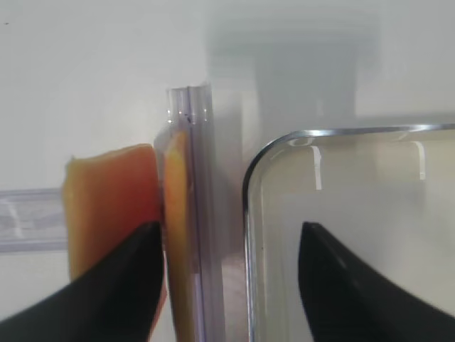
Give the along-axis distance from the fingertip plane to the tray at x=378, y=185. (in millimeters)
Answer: 66 mm
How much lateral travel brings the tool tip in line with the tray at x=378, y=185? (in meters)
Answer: 0.080 m to the right
